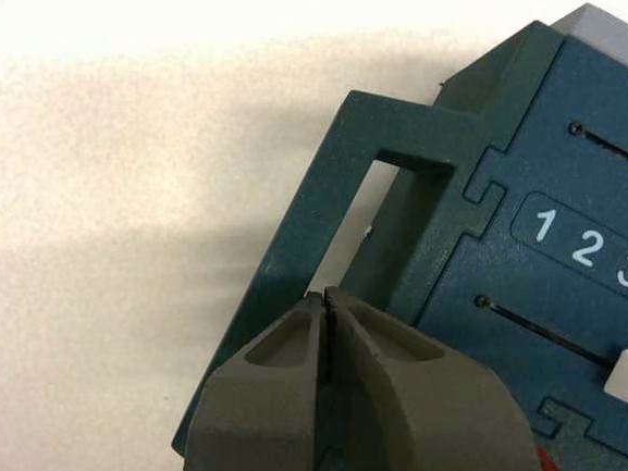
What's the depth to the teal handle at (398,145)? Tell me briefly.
Its depth is about 5.3 inches.
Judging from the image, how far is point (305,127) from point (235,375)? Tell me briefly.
That's roughly 6.0 inches.
